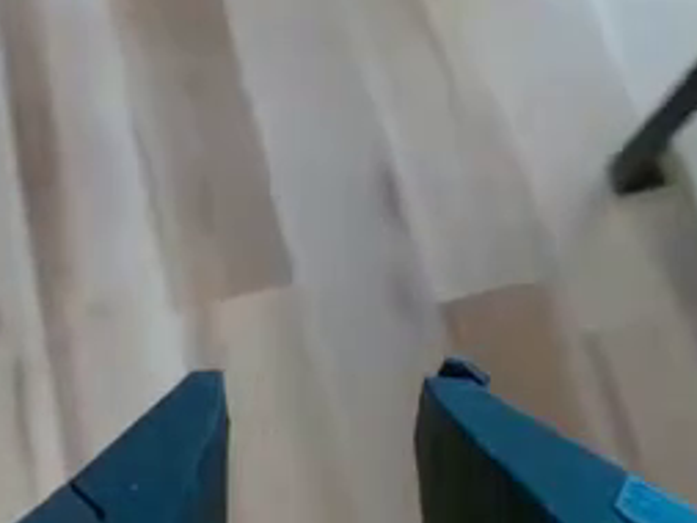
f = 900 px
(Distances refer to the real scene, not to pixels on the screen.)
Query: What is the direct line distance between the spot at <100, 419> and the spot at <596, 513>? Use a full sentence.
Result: Taking depth into account, the spot at <100, 419> and the spot at <596, 513> are 238 millimeters apart.
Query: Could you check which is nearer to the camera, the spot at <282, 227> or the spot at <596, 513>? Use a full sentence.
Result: Comparing how far the spot at <282, 227> and the spot at <596, 513> are from the camera, the nearer is the spot at <596, 513>.
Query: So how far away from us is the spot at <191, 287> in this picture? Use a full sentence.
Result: The depth at the spot at <191, 287> is 303 millimeters.
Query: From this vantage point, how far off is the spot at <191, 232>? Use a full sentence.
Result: The distance from the camera to the spot at <191, 232> comes out to 309 millimeters.
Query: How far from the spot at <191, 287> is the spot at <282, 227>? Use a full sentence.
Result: Taking depth into account, the spot at <282, 227> and the spot at <191, 287> are 38 millimeters apart.
